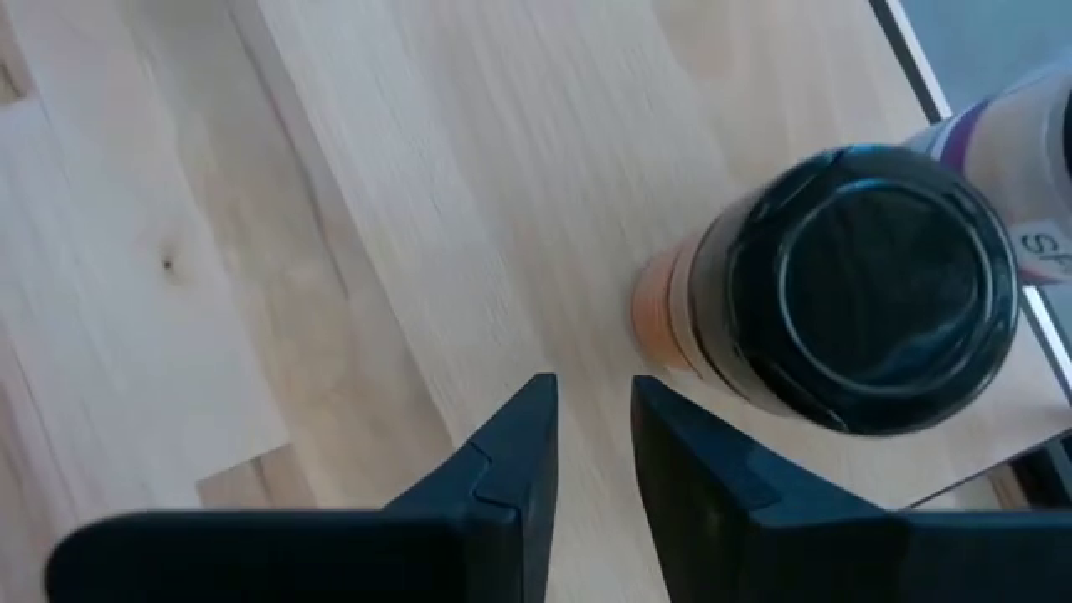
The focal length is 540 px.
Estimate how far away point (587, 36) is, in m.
0.189
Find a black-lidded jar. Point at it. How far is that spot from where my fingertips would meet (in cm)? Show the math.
Where the fingertips would meet: at (598, 395), depth ≈ 10.9 cm
Black-lidded jar: at (855, 310), depth ≈ 8.0 cm
Forward = object depth - fingertip depth = 8.0 - 10.9 = -2.9 cm
Right of the fingertips ≈ 3.5 cm
Down from the fingertips ≈ -1.7 cm
Distance = sqrt(forward^2 + right^2 + down^2) = sqrt((-2.9)^2 + 3.5^2 + (-1.7)^2) = 4.9 cm
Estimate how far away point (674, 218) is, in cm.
18.5
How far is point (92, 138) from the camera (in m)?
0.229
